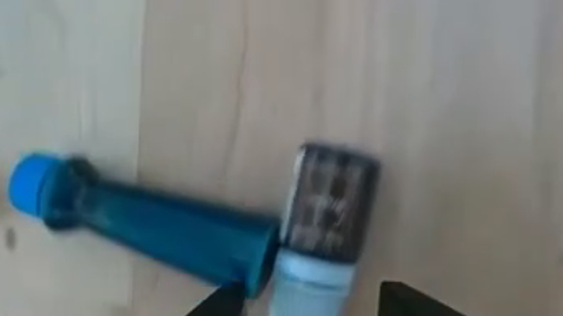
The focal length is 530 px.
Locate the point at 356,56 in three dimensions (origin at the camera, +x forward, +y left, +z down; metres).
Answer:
(0.125, -0.017, -0.023)

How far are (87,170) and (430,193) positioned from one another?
0.263 feet

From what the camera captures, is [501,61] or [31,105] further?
[31,105]

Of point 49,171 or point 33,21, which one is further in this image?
point 33,21

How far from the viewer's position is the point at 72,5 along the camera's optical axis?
141 millimetres

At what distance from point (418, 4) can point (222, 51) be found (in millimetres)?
47

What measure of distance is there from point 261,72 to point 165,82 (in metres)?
0.025

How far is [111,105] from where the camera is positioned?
0.448 ft

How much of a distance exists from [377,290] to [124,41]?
8.8cm

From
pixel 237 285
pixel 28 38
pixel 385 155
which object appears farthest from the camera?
pixel 28 38

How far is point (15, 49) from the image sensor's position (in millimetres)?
143

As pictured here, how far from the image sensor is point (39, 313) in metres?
0.136

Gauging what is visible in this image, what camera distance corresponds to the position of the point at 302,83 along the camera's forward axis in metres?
0.127

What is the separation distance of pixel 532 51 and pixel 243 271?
0.078 metres

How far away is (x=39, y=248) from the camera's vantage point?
0.137 m

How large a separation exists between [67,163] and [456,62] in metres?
0.092

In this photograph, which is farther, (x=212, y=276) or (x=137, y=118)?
(x=137, y=118)

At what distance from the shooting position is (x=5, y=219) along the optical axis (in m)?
0.140

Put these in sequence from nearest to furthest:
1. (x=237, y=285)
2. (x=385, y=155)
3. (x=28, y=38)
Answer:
(x=237, y=285), (x=385, y=155), (x=28, y=38)

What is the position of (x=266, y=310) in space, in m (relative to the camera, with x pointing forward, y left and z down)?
(0.124, 0.004, 0.037)

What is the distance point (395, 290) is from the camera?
10.0 centimetres

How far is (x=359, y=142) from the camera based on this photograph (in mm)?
123

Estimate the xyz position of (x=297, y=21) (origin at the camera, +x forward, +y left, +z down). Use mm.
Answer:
(129, -4, -32)
